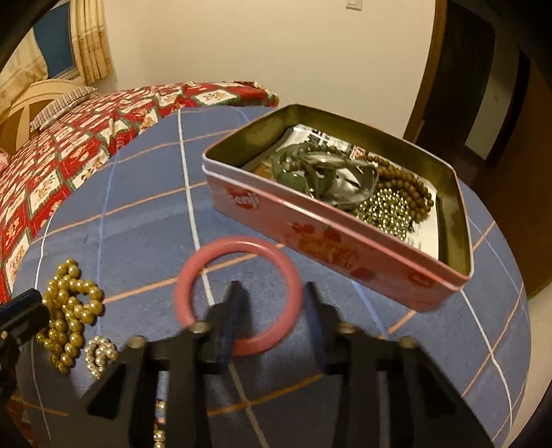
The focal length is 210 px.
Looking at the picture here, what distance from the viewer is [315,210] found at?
0.364 ft

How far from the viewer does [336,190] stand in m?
0.178

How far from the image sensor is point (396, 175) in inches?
6.32

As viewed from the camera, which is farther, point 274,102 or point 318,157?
point 274,102

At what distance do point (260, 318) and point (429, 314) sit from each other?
0.120 m

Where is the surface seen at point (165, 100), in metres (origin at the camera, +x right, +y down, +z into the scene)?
(-0.219, -0.283, 0.336)

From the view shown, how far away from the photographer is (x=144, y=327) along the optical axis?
0.107 meters

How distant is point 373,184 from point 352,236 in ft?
0.252

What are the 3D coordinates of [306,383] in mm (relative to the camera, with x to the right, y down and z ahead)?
(20, 80, 93)

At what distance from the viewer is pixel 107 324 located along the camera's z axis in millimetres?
104

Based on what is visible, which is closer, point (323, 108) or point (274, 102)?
point (274, 102)

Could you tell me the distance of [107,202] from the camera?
0.539 ft

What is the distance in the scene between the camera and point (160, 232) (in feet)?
0.493

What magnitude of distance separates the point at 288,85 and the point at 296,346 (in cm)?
143.0

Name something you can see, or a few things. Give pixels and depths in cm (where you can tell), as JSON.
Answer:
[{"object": "gold beads", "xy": [70, 306]}, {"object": "green bangle", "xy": [293, 172]}, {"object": "open pink tin", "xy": [310, 234], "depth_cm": 12.3}, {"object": "pink bangle", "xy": [238, 243]}]

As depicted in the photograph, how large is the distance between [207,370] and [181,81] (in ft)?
6.733

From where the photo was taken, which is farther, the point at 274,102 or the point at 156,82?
the point at 156,82

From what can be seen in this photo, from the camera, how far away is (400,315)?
113 millimetres
